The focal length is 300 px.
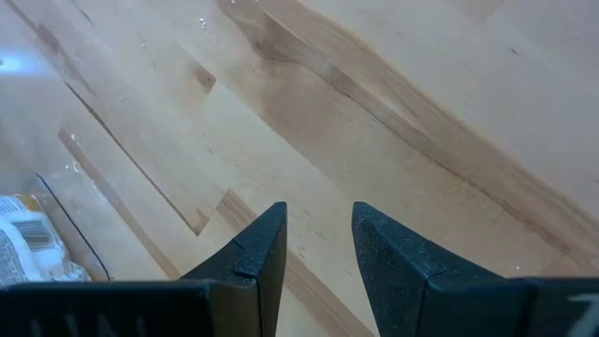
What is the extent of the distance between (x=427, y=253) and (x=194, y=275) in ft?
0.167

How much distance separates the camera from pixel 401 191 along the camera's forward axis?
0.443ft

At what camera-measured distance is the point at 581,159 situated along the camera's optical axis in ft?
0.351

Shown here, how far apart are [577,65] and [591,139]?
2.6 centimetres

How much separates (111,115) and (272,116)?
0.133 m

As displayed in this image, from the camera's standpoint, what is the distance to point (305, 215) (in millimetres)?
157

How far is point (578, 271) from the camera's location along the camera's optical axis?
0.363ft

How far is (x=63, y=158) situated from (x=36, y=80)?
71mm

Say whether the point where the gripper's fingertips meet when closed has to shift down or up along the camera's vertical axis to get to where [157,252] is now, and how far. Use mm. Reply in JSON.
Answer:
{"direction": "down", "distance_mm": 39}

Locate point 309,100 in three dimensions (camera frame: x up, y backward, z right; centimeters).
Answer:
(3.3, -14.9, 0.5)

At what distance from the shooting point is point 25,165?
0.902 feet

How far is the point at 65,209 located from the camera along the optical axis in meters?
0.254

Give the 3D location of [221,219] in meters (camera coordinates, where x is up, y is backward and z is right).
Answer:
(-0.030, -0.182, -0.046)

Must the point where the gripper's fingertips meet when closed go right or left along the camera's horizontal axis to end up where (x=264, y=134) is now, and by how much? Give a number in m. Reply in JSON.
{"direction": "left", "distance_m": 0.029}

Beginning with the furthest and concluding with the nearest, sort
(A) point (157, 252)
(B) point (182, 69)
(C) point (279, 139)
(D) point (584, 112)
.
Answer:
(A) point (157, 252), (B) point (182, 69), (C) point (279, 139), (D) point (584, 112)

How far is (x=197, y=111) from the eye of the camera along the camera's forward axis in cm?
18.0

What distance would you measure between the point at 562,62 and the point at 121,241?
0.272 meters

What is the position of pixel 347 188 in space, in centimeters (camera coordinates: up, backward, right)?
(-0.9, -14.6, 2.4)

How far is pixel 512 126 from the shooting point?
0.115 m

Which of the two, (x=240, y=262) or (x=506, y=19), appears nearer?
(x=240, y=262)

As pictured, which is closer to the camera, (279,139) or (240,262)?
(240,262)

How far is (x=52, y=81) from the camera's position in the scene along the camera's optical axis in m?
0.243

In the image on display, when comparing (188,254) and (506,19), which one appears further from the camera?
(188,254)

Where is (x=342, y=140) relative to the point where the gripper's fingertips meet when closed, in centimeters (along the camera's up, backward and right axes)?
(3.2, -3.5, 1.0)

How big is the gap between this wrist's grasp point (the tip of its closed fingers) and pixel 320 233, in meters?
0.047

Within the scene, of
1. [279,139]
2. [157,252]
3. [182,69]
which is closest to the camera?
[279,139]
